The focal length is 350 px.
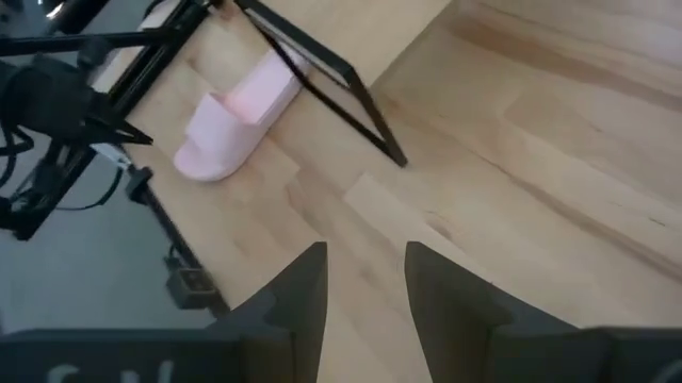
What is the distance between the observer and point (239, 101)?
509 mm

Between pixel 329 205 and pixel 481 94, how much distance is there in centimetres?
22.1

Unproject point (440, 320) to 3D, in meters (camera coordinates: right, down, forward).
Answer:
(0.023, 0.029, 0.079)

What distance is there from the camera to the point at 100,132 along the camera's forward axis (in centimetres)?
40.5

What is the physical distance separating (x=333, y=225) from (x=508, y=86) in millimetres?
256

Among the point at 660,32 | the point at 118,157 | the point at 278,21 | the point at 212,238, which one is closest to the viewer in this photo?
the point at 278,21

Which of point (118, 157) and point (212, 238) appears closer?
point (212, 238)

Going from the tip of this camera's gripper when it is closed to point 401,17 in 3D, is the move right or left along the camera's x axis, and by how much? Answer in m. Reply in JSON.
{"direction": "right", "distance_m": 0.041}

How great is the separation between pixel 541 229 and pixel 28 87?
0.524 metres

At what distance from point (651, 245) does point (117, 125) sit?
1.862 feet

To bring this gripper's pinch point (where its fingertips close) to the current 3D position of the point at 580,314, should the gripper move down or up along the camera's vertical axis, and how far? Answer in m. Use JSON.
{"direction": "down", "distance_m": 0.086}

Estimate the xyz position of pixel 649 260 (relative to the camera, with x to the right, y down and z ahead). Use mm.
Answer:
(263, 56, 291)

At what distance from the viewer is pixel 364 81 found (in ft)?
0.934

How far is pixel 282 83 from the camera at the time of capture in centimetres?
48.7

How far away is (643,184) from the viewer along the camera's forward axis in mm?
307

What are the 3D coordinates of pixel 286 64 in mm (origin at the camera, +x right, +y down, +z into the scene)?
(-70, -172, 456)

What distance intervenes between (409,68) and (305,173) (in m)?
0.193

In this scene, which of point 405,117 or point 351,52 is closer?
point 351,52

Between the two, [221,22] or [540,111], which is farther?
[221,22]

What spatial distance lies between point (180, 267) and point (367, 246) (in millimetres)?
265

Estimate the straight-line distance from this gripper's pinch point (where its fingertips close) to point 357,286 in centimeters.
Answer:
29.5

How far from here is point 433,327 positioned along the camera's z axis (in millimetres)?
83

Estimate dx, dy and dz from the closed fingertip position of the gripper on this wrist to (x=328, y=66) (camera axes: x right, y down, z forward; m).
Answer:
(-0.019, -0.115, 0.150)

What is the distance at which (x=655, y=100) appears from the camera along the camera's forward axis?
32.2 cm

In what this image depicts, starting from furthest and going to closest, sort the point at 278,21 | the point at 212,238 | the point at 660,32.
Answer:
1. the point at 212,238
2. the point at 660,32
3. the point at 278,21

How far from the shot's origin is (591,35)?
1.188 feet

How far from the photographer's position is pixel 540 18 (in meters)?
0.391
